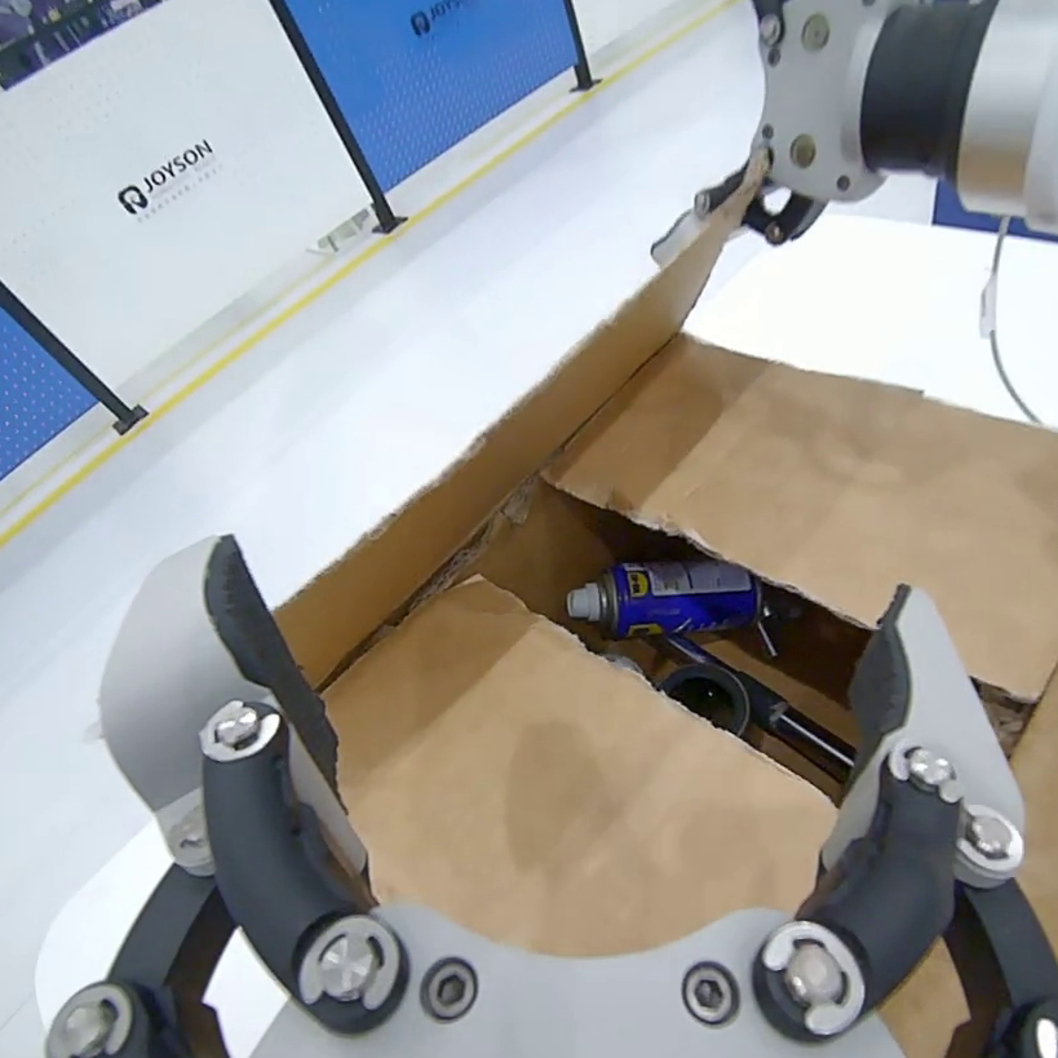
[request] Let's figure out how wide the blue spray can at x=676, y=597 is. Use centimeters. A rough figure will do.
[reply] 4 cm
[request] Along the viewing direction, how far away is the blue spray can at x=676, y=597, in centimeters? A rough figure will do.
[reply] 36 cm
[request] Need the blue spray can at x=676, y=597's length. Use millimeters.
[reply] 116 mm
